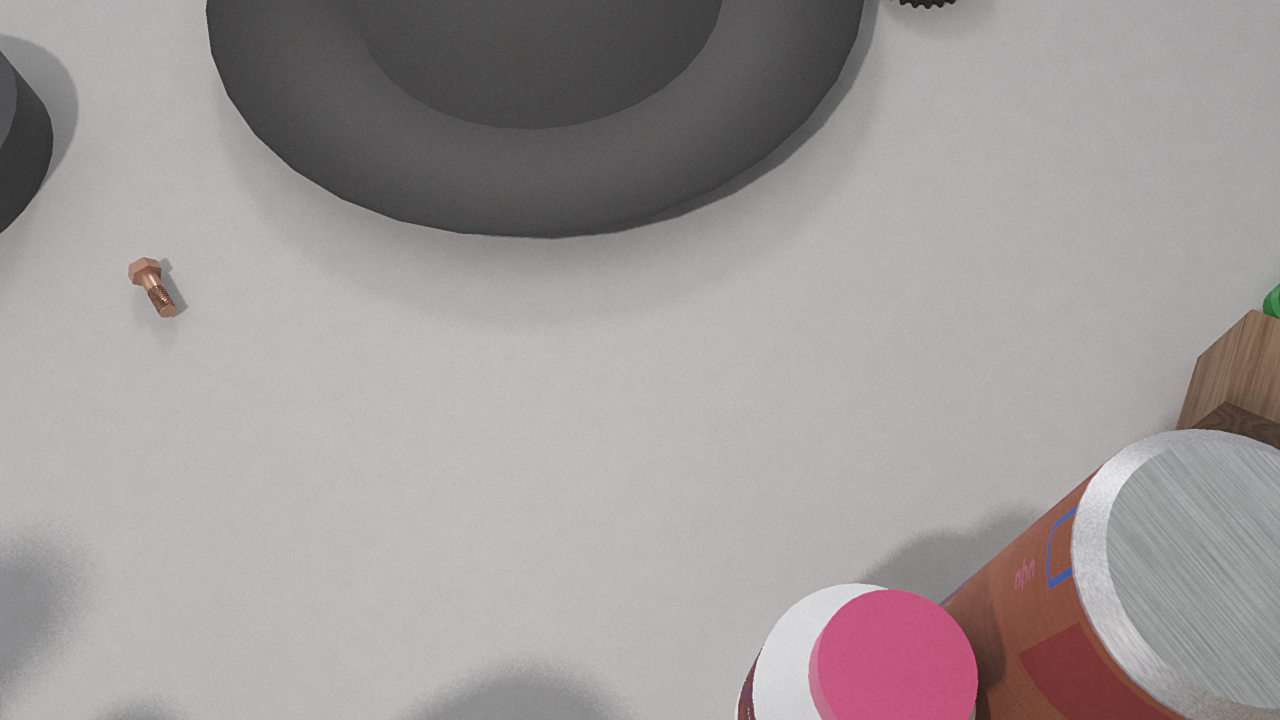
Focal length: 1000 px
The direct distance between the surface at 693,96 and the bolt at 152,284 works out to 8.0 inches.
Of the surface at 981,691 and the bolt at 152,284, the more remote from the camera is the bolt at 152,284.
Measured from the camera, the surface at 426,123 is 14.6 inches away.
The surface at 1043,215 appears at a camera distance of 14.0 inches.
